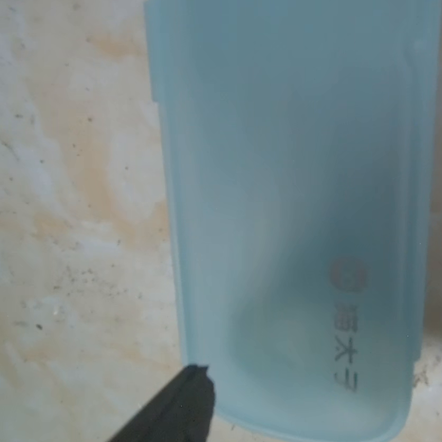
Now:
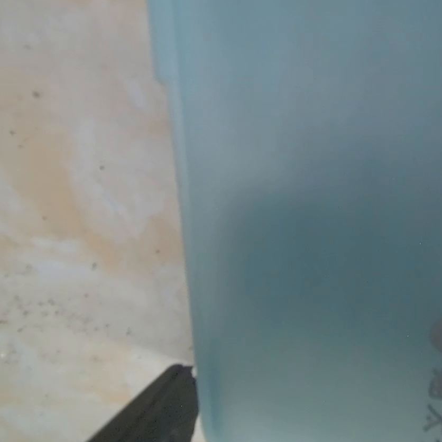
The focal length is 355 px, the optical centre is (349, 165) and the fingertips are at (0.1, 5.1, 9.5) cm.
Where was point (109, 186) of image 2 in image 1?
[130, 181]
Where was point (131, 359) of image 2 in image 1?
[141, 319]
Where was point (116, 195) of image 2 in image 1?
[134, 188]
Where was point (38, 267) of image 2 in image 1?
[83, 243]
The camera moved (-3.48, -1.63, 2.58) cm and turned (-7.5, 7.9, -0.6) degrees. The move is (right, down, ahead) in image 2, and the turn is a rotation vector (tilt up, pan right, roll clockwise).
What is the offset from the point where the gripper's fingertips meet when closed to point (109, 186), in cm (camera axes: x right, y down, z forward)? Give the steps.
Same point in image 1: (130, 181)
Lens distortion: small
Corrected for the turn = (130, 181) rotated by (7.5, -7.9, 0.6) degrees = (55, 131)
Parallax in y = 131 − 186 = -55 px
Pixels from centre = 131 − 165 = -34 px
Depth = (focal length × move down − pixels from centre × move ahead) / parallax = (355 × (-1.63) − (-34) × 2.58) / (-55) = (-578.65 − (-87.72)) / (-55) = -490.93 / (-55) = 8.9 cm
Right of the camera = (x − centre x) × depth / focal length = (109 − 349) × 8.9 / 355 = -6.0 cm
Down from the camera = (y − centre y) × depth / focal length = (186 − 165) × 8.9 / 355 = 0.5 cm
From the fingertips = (right, down, depth) − fingertips = (-6.0, 0.5, 8.9) − (0.1, 5.1, 9.5) = (-6.1, -4.6, -0.6) cm
Between the fingers? no
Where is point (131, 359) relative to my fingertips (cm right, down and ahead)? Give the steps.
Same point in image 1: (141, 319)
Lens distortion: small
Corrected for the turn = (141, 319) rotated by (7.5, -7.9, 0.6) degrees = (80, 276)
Parallax in y = 276 − 359 = -83 px
Pixels from centre = 276 − 165 = 111 px
Depth = (focal length × move down − pixels from centre × move ahead) / parallax = (355 × (-1.63) − 111 × 2.58) / (-83) = (-578.65 − 286.38) / (-83) = -865.03 / (-83) = 10.4 cm
Right of the camera ≈ -6.4 cm
Down from the camera ≈ 5.3 cm
From the fingertips = (right, down, depth) − fingertips = (-6.4, 5.3, 10.4) − (0.1, 5.1, 9.5) = (-6.5, 0.2, 0.9) cm
Between the fingers? no
